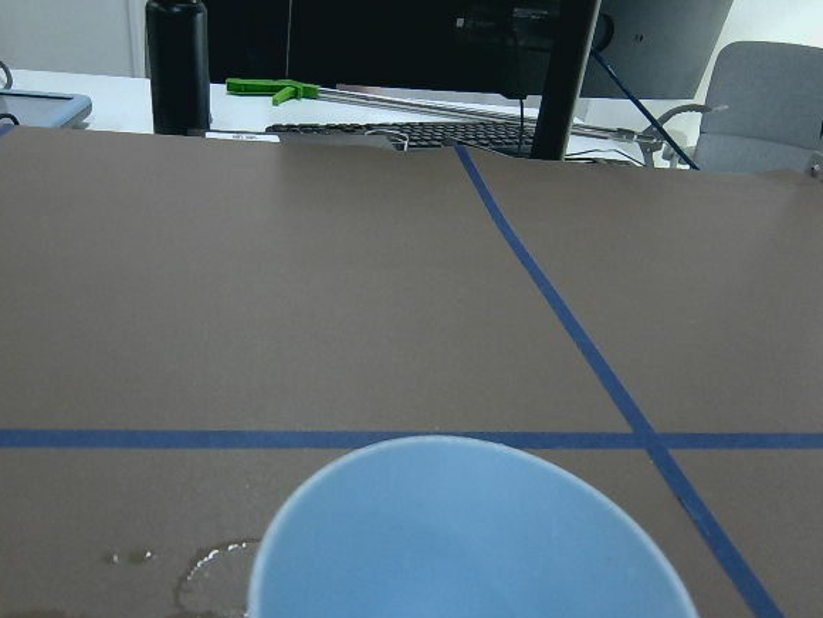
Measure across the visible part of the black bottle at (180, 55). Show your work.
True size ≈ 6.5 cm
Opposite edges: (149, 57), (205, 54)
Size in the image = √((205 - 149)² + (57 - 54)²) = 56 px
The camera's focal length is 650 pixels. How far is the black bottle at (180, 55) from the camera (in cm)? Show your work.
Depth = focal length · true size / size in the image = 650 · 6.5 / 56 = 75.4 cm
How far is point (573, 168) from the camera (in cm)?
61.5
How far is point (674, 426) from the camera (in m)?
0.293
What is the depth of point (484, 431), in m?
0.278
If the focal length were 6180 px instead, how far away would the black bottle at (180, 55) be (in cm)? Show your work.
Depth = focal length · true size / size in the image = 6180 · 6.5 / 56 = 717.3 cm
